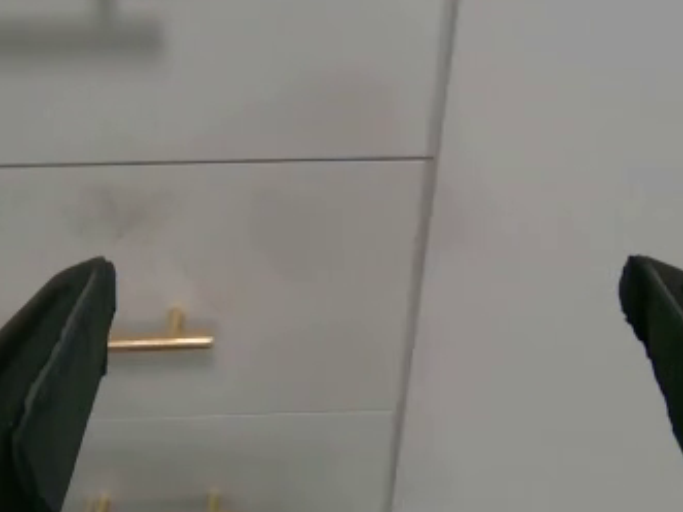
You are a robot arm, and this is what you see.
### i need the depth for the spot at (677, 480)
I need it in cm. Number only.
64.7

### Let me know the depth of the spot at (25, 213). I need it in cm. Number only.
37.3

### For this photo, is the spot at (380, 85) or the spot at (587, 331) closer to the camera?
spot at (380, 85)

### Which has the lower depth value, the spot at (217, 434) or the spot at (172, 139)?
spot at (172, 139)

